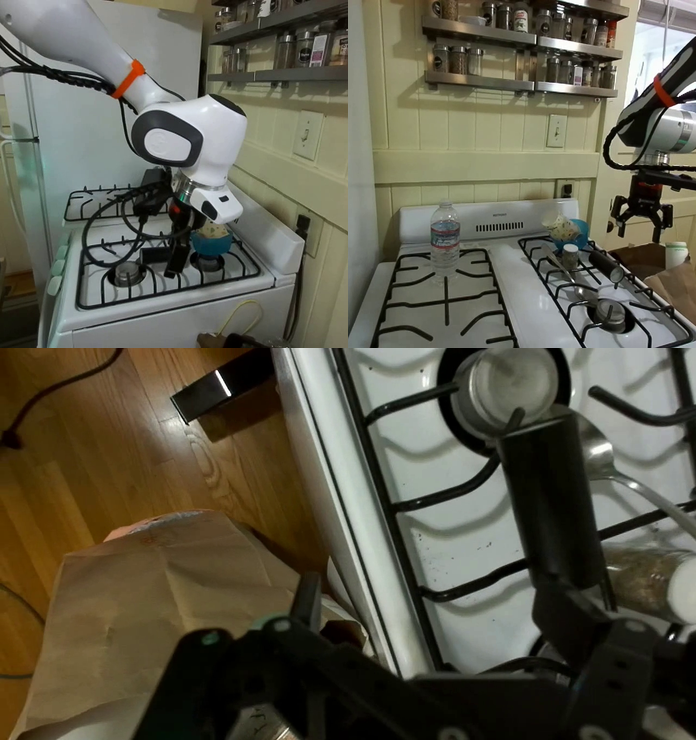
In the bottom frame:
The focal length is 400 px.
[request] distance the grate seen at [435, 501] and the brown paper bag seen at [158, 598]
Give it in inches. Answer in JSON.
[reply] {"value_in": 11.2}
[request] Depth to the grate seen at [435, 501], please. Give it in inches. Answer in JSON.
[reply] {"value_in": 9.1}
[request] Which object, pixel [611, 418] or the brown paper bag seen at [158, 598], has more distance to the camera? Answer in JSON.
[reply] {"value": "brown paper bag seen at [158, 598]"}
[request] What's the as-the-crow-flies distance from pixel [372, 485] to pixel [147, 414]? Give it in inches. Answer in JSON.
[reply] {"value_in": 41.6}
[request] Camera-to-black cylinder seen at [551, 502] range? Give it in inches. Answer in JSON.
[reply] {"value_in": 8.2}
[request] How far from the camera would you say pixel [264, 572] is? Give it in inches. Answer in JSON.
[reply] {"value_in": 18.5}
[request] Depth reading at pixel [147, 414]? Give it in inches. Answer in JSON.
[reply] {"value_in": 42.7}
[request] Pixel [89, 641] — depth? Give it in inches. Answer in JSON.
[reply] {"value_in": 13.0}
